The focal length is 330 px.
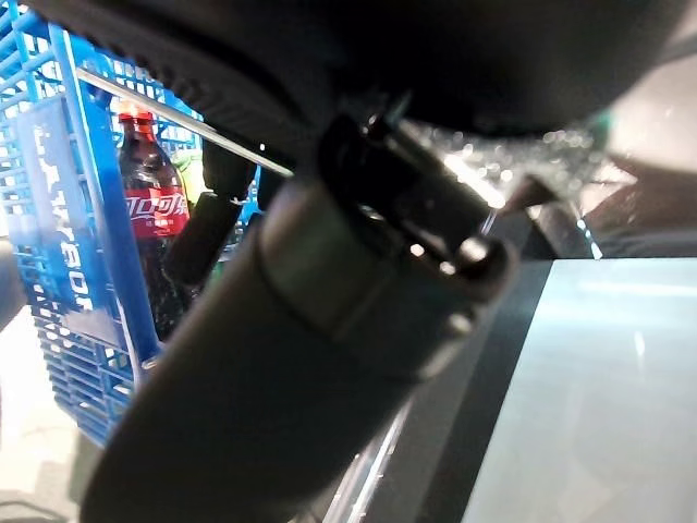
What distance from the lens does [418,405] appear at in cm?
58.3

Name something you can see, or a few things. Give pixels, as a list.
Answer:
- red-labelled cola bottle (148, 218)
- basket (66, 262)

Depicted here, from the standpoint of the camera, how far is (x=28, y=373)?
15.64 inches
